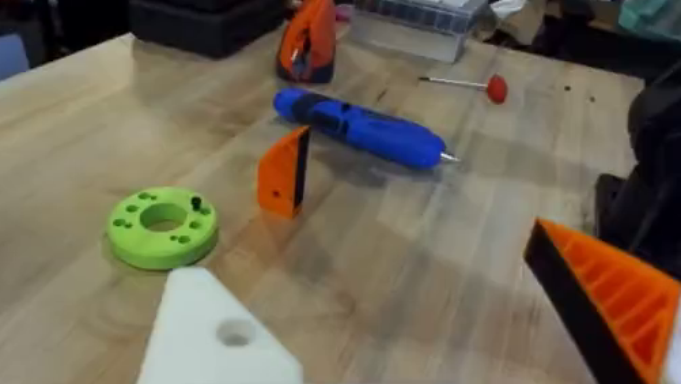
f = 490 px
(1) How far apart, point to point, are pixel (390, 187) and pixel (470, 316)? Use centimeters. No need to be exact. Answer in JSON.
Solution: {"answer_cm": 17}
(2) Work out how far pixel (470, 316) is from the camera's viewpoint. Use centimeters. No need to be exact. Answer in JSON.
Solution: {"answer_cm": 38}
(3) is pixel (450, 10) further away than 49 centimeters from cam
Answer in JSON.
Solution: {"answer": true}
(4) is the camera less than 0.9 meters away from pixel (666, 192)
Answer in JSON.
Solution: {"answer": true}
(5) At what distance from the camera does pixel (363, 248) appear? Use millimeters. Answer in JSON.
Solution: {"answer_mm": 432}
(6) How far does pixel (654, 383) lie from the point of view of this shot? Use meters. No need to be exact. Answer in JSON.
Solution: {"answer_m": 0.14}
